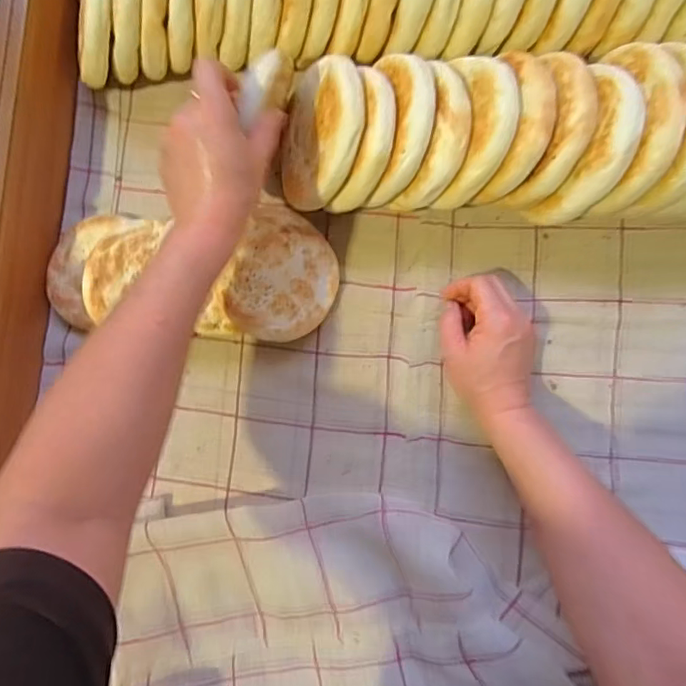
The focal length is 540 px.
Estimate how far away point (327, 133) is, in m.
0.46
